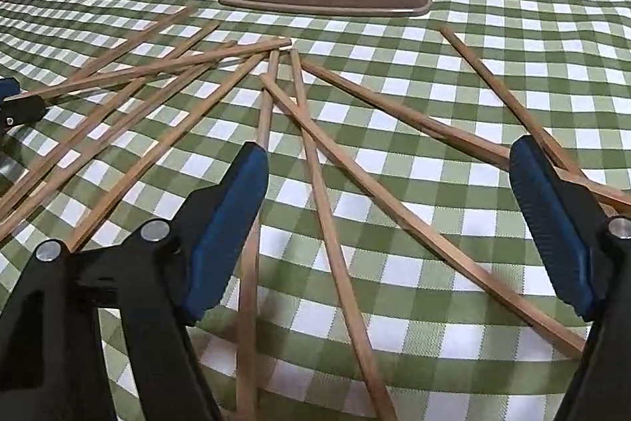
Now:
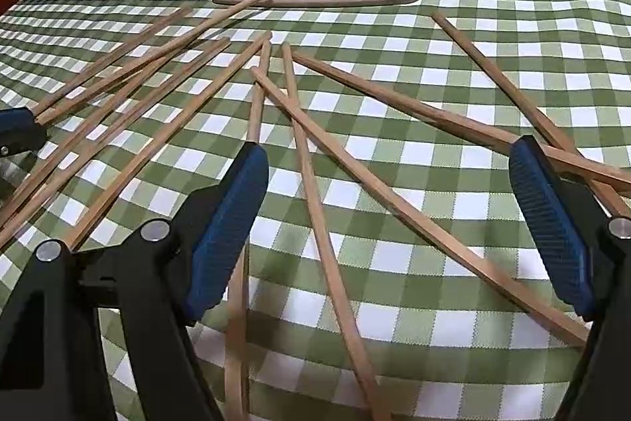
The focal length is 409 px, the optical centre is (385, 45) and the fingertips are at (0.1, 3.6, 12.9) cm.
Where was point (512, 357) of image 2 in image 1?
[517, 369]
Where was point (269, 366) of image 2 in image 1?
[279, 376]
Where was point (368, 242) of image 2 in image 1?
[379, 256]
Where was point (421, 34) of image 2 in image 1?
[430, 48]
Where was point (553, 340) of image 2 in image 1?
[555, 353]
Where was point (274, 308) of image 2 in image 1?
[284, 319]
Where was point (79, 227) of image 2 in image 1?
[81, 229]
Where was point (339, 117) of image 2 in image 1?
[349, 128]
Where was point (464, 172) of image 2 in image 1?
[472, 189]
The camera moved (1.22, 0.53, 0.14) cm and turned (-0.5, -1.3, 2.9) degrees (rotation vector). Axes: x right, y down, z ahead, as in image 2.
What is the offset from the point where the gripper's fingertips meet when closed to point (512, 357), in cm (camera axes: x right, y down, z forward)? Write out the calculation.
Match in image 1: (517, 369)
Lens distortion: too large to triangulate
Estimated depth ≈ 10.8 cm
Right of the camera ≈ 4.5 cm
Down from the camera ≈ 11.0 cm
From the fingertips = (right, down, depth) - fingertips = (4.5, 11.0, 10.8) - (0.1, 3.6, 12.9) = (4.4, 7.4, -2.1) cm
If I closed now, would that point be between the fingertips? no
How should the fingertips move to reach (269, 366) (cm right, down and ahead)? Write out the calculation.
Match in image 1: (279, 376)
Lens distortion: too large to triangulate
Estimated depth ≈ 11.0 cm
Right of the camera ≈ -4.3 cm
Down from the camera ≈ 11.7 cm
From the fingertips = (right, down, depth) - fingertips = (-4.3, 11.7, 11.0) - (0.1, 3.6, 12.9) = (-4.4, 8.1, -1.9) cm
If I closed now, would that point be between the fingertips? no
